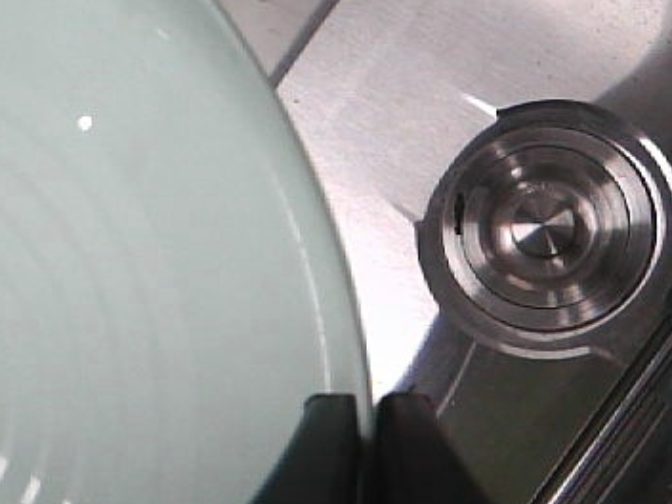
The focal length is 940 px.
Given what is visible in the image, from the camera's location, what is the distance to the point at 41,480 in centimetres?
14.0

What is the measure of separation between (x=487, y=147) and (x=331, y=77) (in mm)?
105

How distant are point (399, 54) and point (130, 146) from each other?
423 millimetres

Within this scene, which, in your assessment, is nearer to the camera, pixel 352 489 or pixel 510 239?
pixel 352 489

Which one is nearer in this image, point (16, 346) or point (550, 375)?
point (16, 346)

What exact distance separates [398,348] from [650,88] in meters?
0.190

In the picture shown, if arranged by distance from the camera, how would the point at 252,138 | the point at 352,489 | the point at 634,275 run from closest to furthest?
the point at 352,489 → the point at 252,138 → the point at 634,275

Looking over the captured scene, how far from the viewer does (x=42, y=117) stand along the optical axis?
13.7 cm

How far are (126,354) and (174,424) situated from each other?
12 millimetres

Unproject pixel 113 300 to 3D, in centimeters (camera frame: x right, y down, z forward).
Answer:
(-3.1, 0.7, 13.5)

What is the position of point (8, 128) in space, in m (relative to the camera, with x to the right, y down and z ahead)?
(-0.047, -0.018, 0.139)

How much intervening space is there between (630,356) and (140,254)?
1.257 feet

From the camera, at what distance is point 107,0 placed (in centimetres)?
13.0

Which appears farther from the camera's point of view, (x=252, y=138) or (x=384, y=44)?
(x=384, y=44)

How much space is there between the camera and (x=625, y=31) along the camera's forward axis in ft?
1.632

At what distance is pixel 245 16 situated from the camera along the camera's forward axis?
1.890 ft

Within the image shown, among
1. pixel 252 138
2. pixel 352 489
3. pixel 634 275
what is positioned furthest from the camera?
pixel 634 275

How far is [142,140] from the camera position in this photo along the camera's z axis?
0.132 meters

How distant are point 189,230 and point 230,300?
11 millimetres

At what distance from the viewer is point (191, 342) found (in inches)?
5.16

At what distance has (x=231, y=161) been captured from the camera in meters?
0.127

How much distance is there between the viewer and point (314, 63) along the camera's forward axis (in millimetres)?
556

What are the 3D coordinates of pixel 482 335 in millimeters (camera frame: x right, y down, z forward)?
(76, 44, 495)
